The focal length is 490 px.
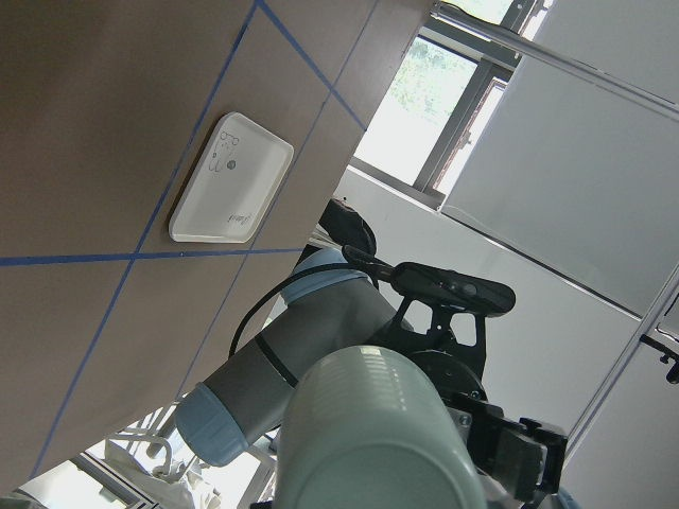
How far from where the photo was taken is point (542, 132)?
246.8 centimetres

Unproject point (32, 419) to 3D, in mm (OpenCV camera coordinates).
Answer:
(-446, 236, 711)

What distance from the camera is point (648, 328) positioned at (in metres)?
1.289

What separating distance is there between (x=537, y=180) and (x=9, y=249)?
242.1cm

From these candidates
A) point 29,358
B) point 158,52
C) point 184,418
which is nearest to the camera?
point 184,418

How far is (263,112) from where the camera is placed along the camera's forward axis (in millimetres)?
840

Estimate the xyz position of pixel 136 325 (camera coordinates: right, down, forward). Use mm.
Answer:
(-344, 116, 835)

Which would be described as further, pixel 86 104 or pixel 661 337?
pixel 661 337

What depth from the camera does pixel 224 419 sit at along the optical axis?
0.405 metres

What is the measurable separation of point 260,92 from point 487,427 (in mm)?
671

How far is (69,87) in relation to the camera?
477 mm

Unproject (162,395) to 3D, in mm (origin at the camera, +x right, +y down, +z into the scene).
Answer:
(-398, 312, 1110)

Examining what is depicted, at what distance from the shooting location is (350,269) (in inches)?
16.64

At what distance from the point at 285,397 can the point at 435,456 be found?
0.260 meters

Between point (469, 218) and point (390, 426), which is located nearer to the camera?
point (390, 426)

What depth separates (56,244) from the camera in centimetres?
57.2

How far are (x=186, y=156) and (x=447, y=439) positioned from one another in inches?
24.67

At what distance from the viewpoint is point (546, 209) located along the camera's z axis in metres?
2.487

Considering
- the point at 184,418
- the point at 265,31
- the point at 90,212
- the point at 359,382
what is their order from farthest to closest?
the point at 265,31 → the point at 90,212 → the point at 184,418 → the point at 359,382

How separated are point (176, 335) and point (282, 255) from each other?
413mm

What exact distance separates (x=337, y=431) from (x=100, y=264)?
593 millimetres

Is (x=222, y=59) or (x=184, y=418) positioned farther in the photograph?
(x=222, y=59)

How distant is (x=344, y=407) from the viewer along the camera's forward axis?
0.179m
